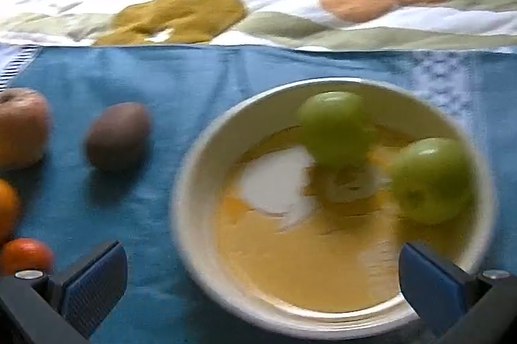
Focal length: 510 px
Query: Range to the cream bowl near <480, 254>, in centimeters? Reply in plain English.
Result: The z-distance from the camera to the cream bowl near <480, 254> is 25.4 centimeters.
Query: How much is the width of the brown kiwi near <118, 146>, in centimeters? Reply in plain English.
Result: The brown kiwi near <118, 146> is roughly 5.0 centimeters across.
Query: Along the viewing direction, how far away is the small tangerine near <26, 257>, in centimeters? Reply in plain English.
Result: From the viewpoint of this photo, the small tangerine near <26, 257> is 30.1 centimeters away.
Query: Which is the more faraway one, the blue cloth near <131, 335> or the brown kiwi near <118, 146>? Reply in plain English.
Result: Of the pair the blue cloth near <131, 335> and the brown kiwi near <118, 146>, the one farther out is the brown kiwi.
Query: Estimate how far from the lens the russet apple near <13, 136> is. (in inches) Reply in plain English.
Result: Along the camera's viewing axis, the russet apple near <13, 136> is 14.3 inches out.
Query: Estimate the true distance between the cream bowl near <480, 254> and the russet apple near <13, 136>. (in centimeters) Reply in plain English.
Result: distance from the cream bowl near <480, 254> to the russet apple near <13, 136> is roughly 33.8 centimeters
